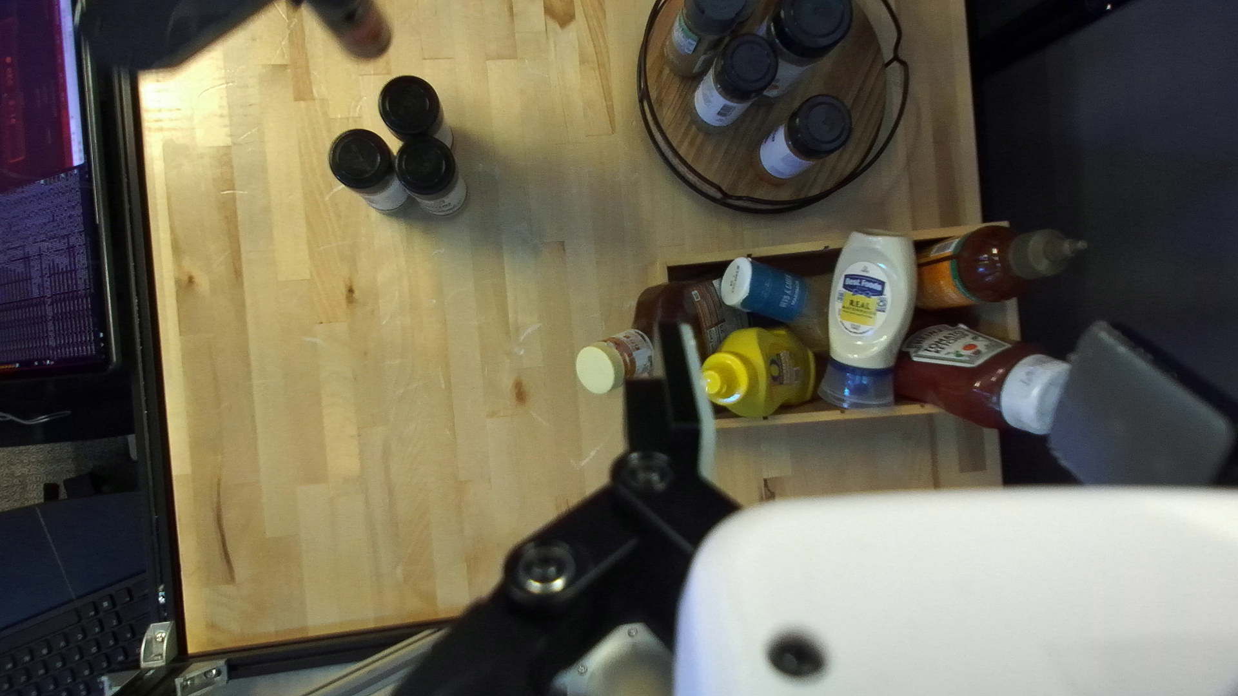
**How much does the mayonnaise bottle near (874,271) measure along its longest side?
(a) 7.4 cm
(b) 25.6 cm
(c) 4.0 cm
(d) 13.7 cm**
d

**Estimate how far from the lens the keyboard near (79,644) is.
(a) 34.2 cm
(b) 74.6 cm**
b

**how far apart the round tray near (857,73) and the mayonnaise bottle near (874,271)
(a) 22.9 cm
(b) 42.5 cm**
a

